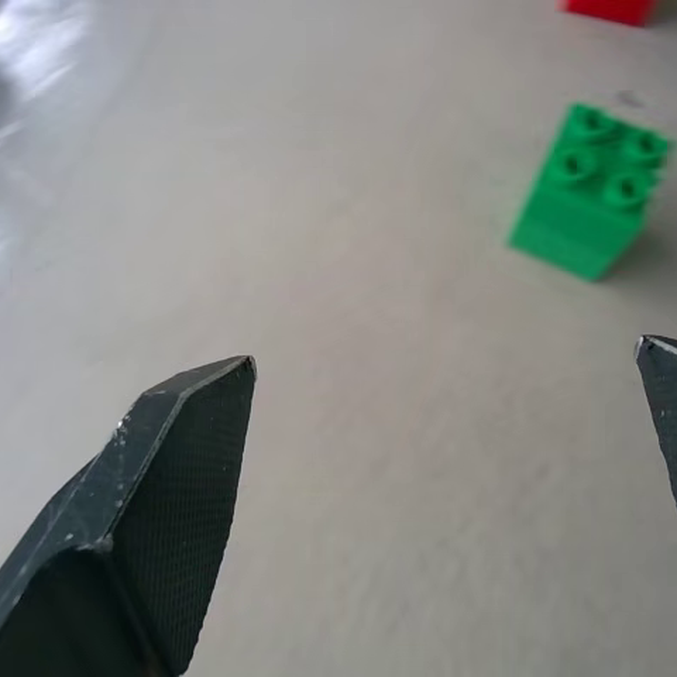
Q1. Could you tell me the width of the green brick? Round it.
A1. 3 cm

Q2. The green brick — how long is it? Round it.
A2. 4 cm

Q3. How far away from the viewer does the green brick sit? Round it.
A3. 15 cm

